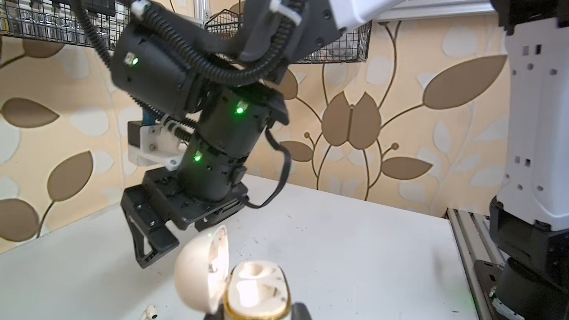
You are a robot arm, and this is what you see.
(1) Is the lid near (201,264) too wide for a 32 mm grip? Format: JSON
Solution: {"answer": false}
(2) The spot occupied by the cream-white charging case near (252,291) is where the lid near (201,264) needs to end up; what move in the camera's left/right, up/down and forward/back directions gets it there? (in millimetres) Count right and down and forward as positive. Format: JSON
Solution: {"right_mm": 16, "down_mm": 7, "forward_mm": -2}
